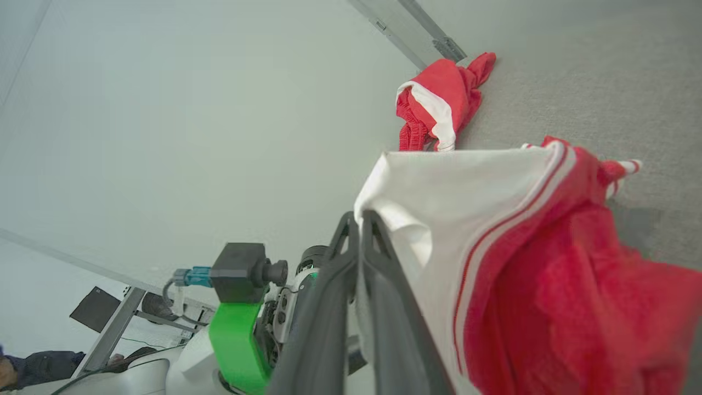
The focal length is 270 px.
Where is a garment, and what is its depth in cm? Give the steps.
Pixel: (437, 99)
Edges: (396, 107), (481, 100)
Size in pixels = sqrt((481 - 396)^2 + (107 - 100)^2) = 85 px
Real size ≈ 14.2 cm
Depth = focal length * real size / size in pixels = 270 * 14.2 / 85 = 45.1 cm
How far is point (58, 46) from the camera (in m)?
0.471
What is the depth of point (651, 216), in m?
0.179
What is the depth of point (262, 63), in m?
0.575
